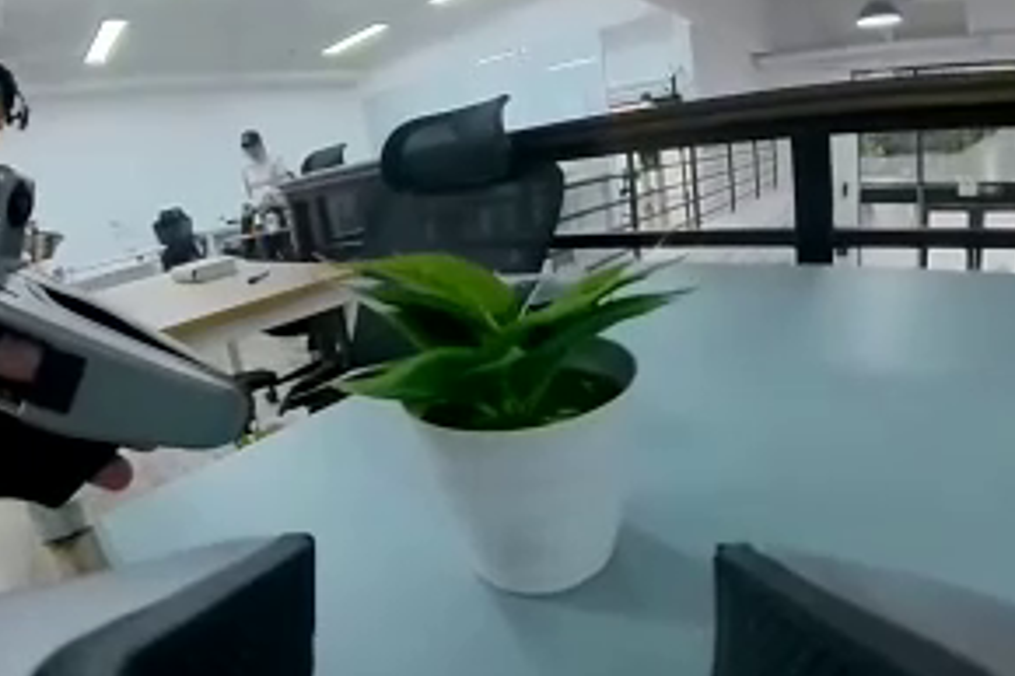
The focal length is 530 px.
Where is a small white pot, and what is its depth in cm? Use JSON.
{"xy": [537, 502], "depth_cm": 19.8}
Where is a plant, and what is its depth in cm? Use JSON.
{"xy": [498, 359], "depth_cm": 20.1}
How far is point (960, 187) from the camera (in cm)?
542.2
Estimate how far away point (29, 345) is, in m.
0.12
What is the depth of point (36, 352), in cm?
12.5
